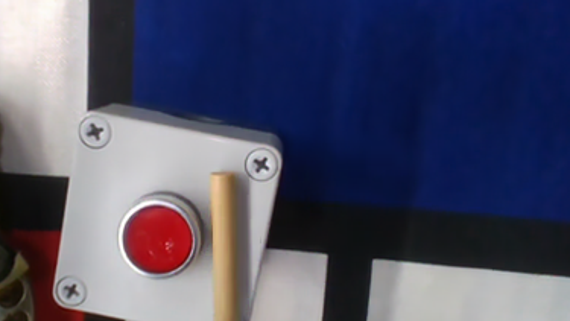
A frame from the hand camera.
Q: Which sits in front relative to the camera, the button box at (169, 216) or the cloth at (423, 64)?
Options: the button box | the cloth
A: the button box
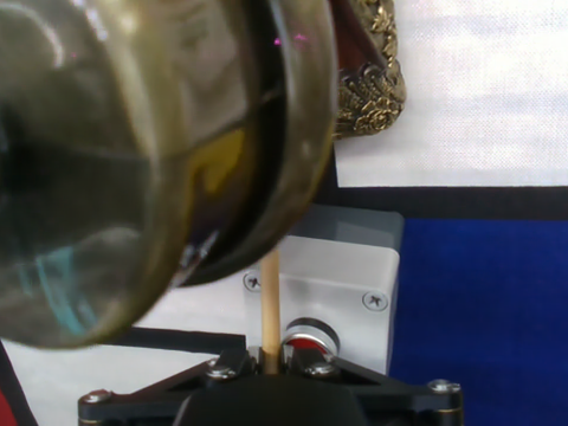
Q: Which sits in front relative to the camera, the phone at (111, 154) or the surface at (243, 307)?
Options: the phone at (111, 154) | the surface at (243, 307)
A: the phone at (111, 154)
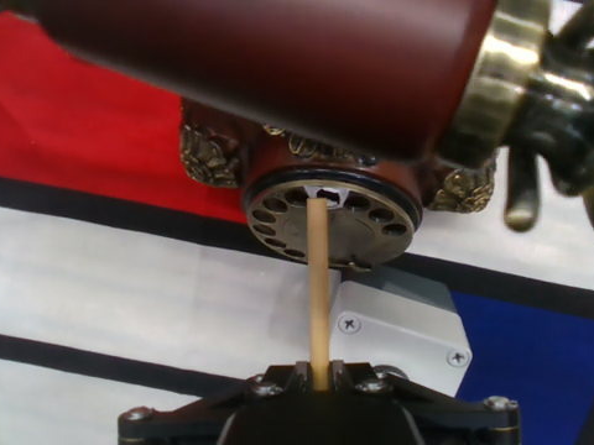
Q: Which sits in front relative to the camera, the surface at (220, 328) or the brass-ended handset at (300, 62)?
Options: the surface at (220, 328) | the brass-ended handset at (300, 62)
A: the brass-ended handset at (300, 62)
